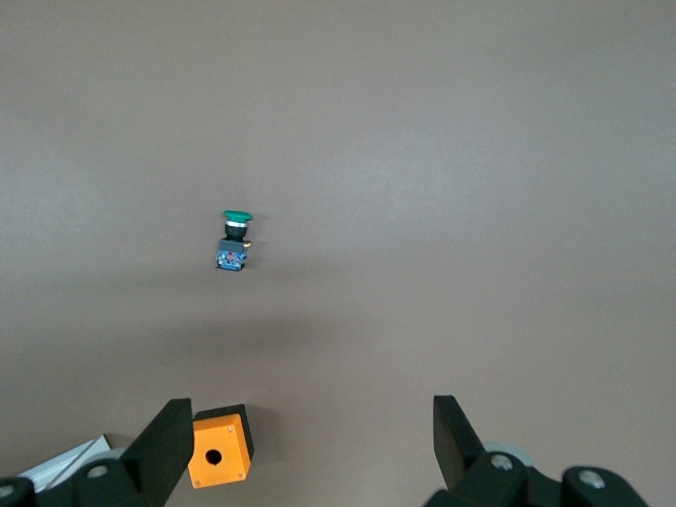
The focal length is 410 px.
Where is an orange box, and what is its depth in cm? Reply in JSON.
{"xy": [224, 446], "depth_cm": 53.1}
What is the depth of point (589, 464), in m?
0.608
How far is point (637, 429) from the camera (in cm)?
60.3
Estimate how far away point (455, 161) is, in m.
0.563
